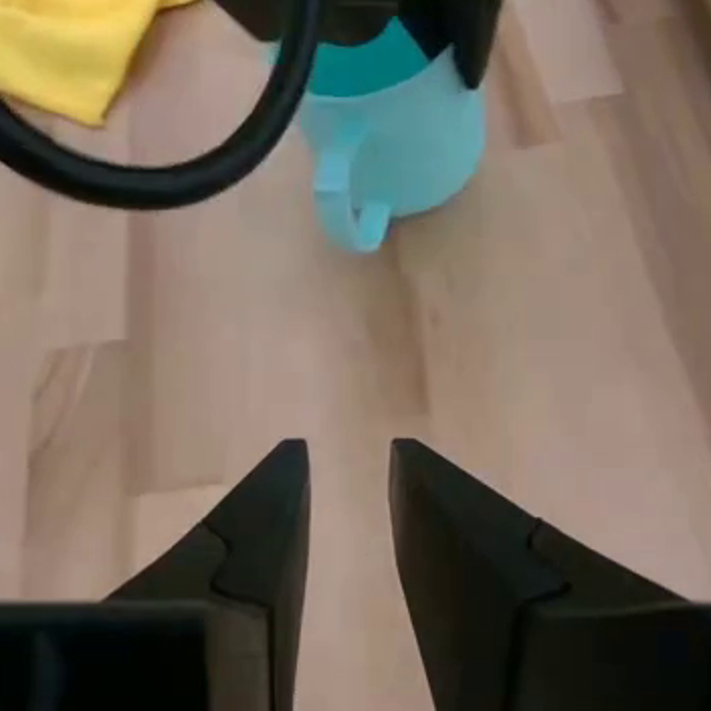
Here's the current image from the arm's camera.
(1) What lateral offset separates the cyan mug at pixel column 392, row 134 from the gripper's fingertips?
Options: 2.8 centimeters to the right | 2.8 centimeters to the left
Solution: 2.8 centimeters to the right
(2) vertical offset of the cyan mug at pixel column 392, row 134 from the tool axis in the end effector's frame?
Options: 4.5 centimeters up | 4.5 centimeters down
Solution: 4.5 centimeters up
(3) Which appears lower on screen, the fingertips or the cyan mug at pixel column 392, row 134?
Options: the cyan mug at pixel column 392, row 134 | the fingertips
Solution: the fingertips
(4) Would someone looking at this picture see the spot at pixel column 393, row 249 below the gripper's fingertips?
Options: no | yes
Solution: no
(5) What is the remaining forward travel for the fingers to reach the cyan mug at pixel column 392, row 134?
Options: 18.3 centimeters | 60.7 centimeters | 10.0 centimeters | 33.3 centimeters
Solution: 18.3 centimeters
